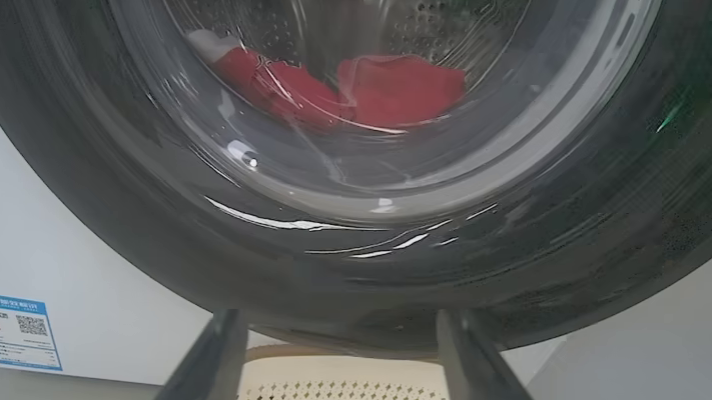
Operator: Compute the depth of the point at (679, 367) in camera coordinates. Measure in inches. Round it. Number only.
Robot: 33
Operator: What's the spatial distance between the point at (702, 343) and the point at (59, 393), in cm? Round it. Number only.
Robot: 108
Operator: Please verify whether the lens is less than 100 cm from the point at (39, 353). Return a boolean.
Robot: true
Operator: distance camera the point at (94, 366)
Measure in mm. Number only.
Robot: 498
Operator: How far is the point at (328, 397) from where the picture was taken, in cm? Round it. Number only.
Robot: 51
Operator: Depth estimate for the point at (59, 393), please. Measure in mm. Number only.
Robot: 493
